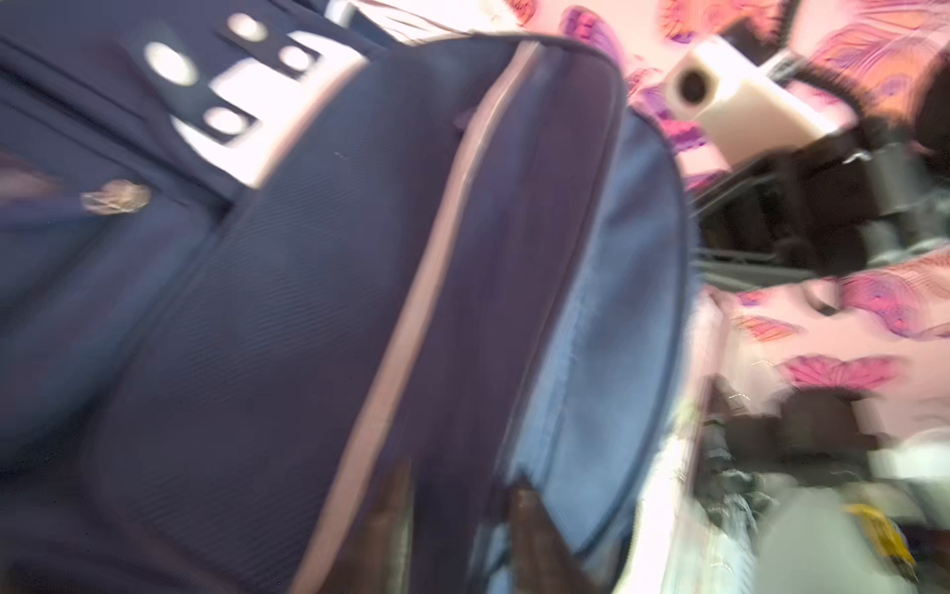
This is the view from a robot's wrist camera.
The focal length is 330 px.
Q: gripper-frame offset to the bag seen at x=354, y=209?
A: Left by 1.7 inches / up by 2.0 inches / forward by 3.5 inches
